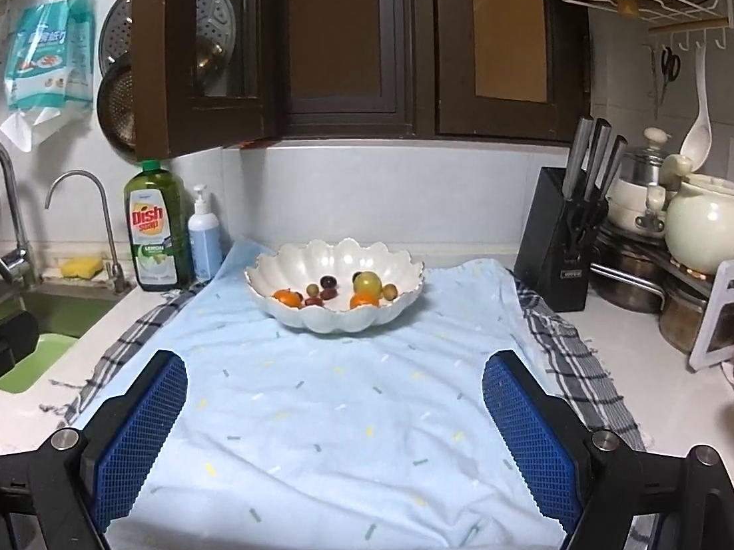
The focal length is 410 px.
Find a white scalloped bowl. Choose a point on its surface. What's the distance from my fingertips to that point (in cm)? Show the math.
Where the fingertips would meet: pixel (337, 349), depth: about 12.9 cm
White scalloped bowl: pixel (297, 266), depth: about 75.7 cm
Forward = object depth - fingertip depth = 75.7 - 12.9 = 62.8 cm
Right of the fingertips: about -6.9 cm
Down from the fingertips: about 1.8 cm
Distance = sqrt(forward^2 + right^2 + down^2) = sqrt(62.8^2 + (-6.9)^2 + 1.8^2) = 63.2 cm
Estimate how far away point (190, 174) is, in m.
0.78
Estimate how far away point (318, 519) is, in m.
0.29
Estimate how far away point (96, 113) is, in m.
0.72
